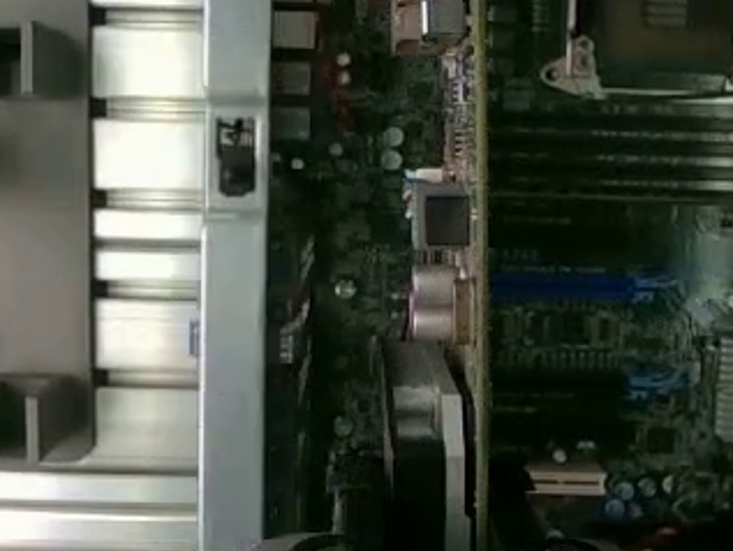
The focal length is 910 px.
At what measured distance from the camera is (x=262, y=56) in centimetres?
22.8

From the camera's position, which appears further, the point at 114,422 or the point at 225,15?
the point at 114,422

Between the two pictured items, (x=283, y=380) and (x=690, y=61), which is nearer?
(x=283, y=380)

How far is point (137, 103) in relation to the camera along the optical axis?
397 mm

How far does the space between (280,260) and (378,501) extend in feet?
0.47

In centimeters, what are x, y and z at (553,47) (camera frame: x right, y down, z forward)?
(7.8, -9.5, 37.3)

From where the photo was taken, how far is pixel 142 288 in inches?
16.02

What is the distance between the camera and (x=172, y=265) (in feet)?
1.33

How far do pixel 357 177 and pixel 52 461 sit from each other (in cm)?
18.7

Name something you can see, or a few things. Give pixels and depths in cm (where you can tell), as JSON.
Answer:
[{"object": "CPU socket", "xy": [657, 10], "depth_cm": 37.0}, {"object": "gpu", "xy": [442, 346]}]

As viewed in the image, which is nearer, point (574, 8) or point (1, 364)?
point (574, 8)

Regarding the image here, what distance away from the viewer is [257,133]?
0.758ft

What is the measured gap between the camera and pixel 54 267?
1.318 ft

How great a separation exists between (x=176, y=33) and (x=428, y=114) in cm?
11.6

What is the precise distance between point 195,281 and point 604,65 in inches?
7.83

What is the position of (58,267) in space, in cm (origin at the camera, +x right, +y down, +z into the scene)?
(-13.5, -0.4, 40.2)

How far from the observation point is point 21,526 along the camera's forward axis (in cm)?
42.1

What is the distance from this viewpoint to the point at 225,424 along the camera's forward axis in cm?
23.9
